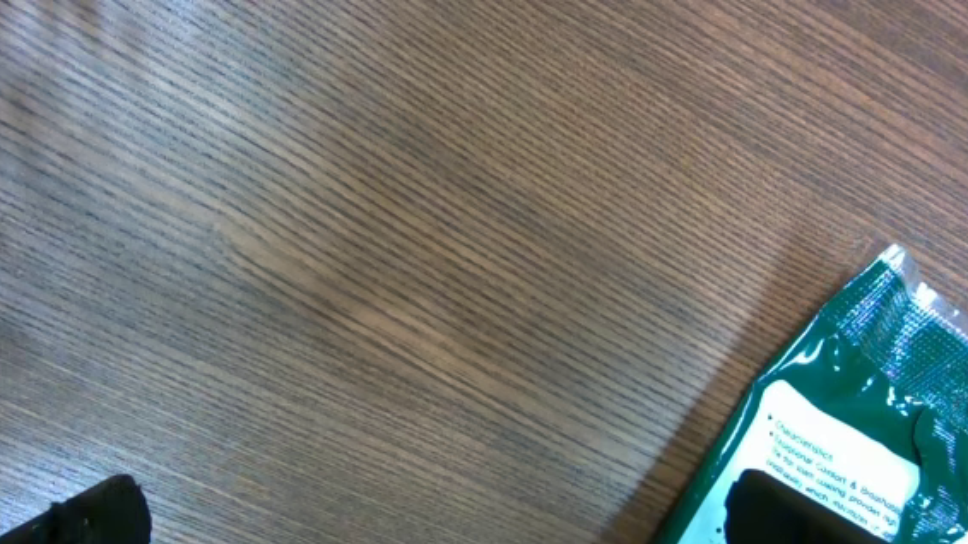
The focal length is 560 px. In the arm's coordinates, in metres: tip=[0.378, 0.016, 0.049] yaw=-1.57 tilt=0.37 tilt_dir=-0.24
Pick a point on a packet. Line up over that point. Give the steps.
Packet: at (855, 421)
Where the gripper would land: (414, 409)
Offset right in the picture ≈ 0.136 m
Offset up in the picture ≈ -0.005 m
Picture right, in the arm's axes = (cos(yaw), sin(yaw)) = (cos(-1.57), sin(-1.57)) = (0.001, -1.000)
Picture up, in the arm's axes = (-sin(yaw), cos(yaw)) = (1.000, 0.001)
Move = offset right × picture right + offset up × picture up = 0.136 × (0.001, -1.000) + (-0.005) × (1.000, 0.001) = (-0.005, -0.136) m
New position = tip + move = (0.378, 0.016) + (-0.005, -0.136) = (0.373, -0.120) m
Length of the move = √((-0.005)² + (-0.136)²) = 0.136 m
Lined up already (within 0.02 m)? 0.136 ≥ 0.02, so no
